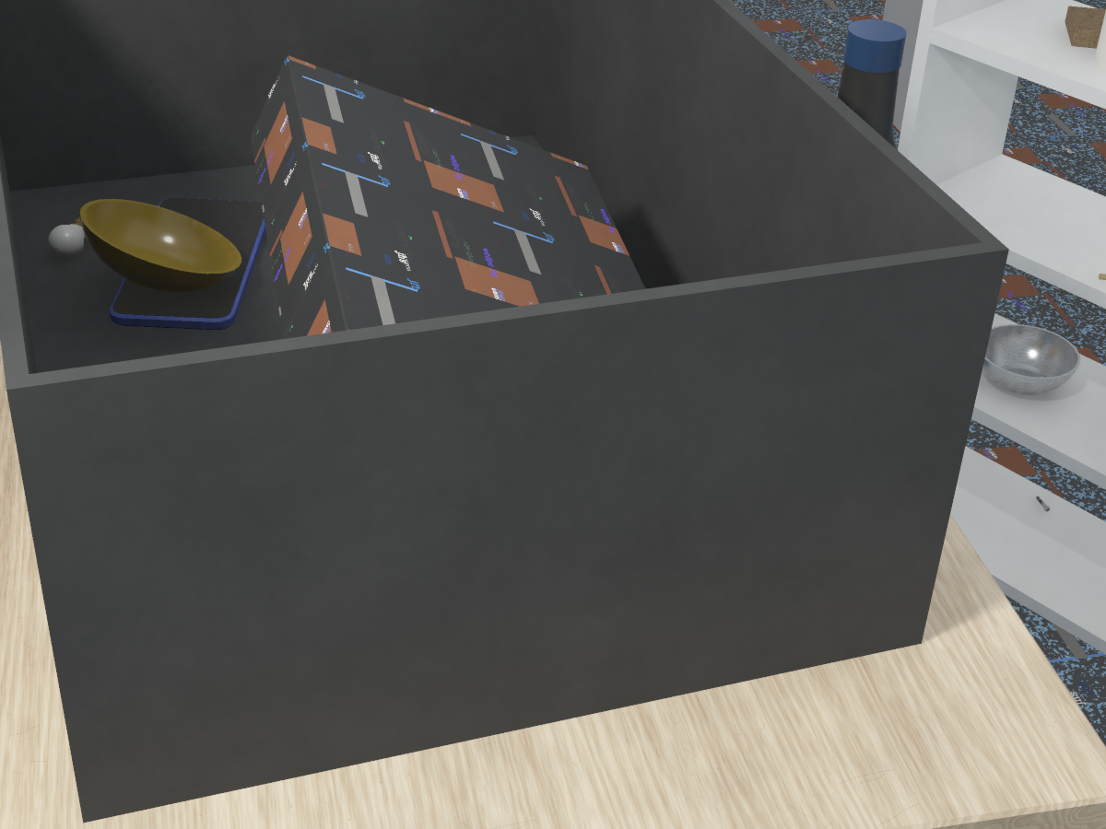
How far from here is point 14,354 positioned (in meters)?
0.594

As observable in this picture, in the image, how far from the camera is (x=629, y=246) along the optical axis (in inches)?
43.30

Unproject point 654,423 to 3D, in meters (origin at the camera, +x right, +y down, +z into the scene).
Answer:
(0.042, 0.004, 0.679)

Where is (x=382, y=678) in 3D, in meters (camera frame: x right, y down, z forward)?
(-0.073, 0.113, 0.710)

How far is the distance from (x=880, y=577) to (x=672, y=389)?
0.172 m

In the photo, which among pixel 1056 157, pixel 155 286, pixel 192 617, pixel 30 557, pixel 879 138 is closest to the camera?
pixel 192 617

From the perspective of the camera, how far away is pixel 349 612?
68.3 centimetres

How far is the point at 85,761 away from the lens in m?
0.682

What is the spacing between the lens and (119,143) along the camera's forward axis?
1.165 metres

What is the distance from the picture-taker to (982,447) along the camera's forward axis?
238.6 cm

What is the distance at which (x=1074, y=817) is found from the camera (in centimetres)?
73.7

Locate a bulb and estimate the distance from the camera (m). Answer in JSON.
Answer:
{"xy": [66, 239], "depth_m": 1.069}

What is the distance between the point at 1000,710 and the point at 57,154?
74.3 cm

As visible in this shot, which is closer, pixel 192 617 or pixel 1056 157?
pixel 192 617

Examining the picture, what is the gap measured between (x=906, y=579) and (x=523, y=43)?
59.3 centimetres

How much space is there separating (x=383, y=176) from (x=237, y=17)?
35.8 cm

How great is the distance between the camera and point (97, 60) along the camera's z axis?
3.698ft

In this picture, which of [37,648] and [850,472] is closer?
[850,472]
